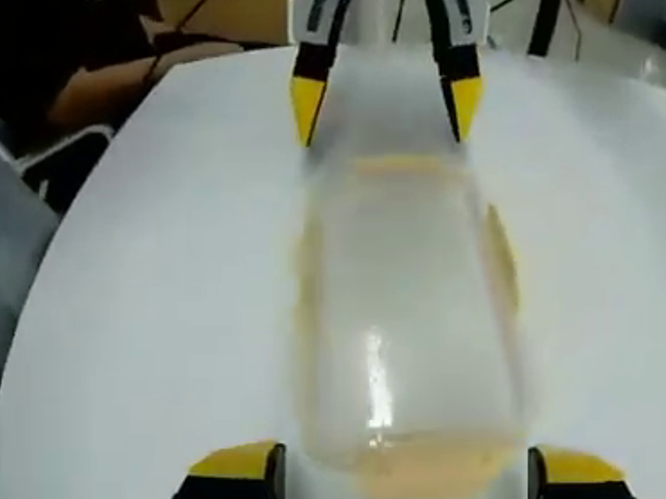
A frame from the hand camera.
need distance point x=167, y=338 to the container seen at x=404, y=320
Going straight from point x=167, y=338 to the container seen at x=404, y=320 covers 5.0 inches.

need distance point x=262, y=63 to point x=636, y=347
Going straight from point x=262, y=63 to point x=636, y=347 covers 17.3 inches.

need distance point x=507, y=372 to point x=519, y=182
Going straight from point x=507, y=372 to point x=519, y=182 covers 5.6 inches.

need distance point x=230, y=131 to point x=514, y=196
Going straight from point x=230, y=131 to point x=514, y=196 covers 9.0 inches.

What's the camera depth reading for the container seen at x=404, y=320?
The container seen at x=404, y=320 has a depth from the camera of 7.2 inches.

